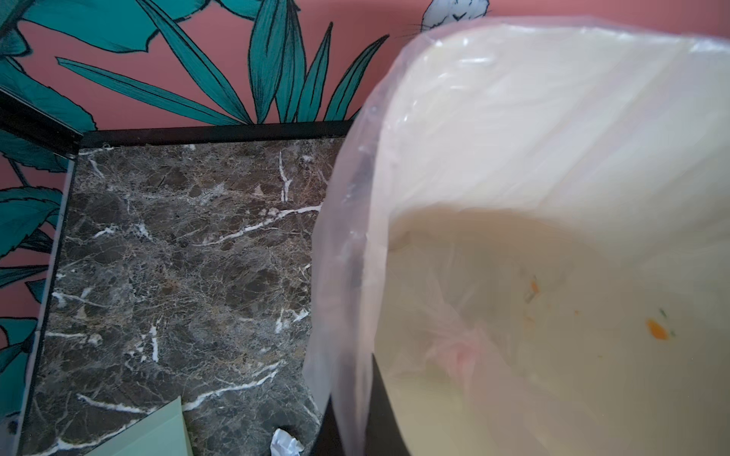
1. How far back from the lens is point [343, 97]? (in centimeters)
Roughly 36 cm.
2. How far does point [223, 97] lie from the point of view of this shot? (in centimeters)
It's roughly 34 cm from the lens.
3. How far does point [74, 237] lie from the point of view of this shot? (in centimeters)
It's roughly 34 cm from the lens.
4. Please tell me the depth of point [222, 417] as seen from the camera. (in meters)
0.30 m.
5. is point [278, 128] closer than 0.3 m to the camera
No.
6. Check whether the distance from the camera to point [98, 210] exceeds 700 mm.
No.
